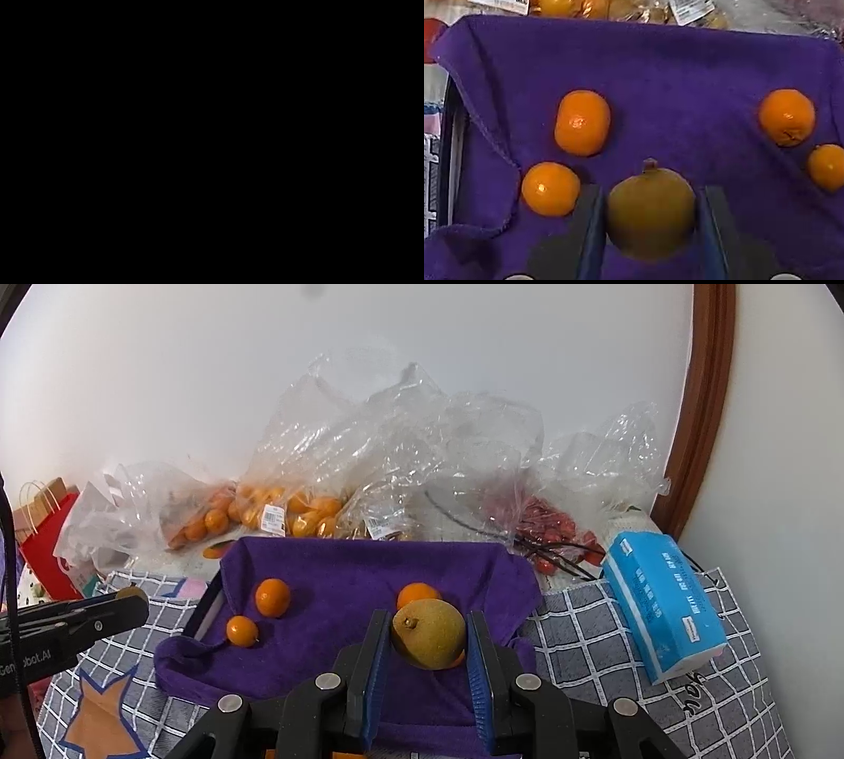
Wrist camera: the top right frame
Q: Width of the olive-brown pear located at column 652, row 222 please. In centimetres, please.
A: ~2.5 cm.
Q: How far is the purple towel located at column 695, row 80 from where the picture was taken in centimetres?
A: ~36.2 cm.
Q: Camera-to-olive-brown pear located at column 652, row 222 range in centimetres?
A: ~11.0 cm.
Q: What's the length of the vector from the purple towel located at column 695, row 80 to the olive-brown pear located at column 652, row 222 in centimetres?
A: ~25.7 cm.
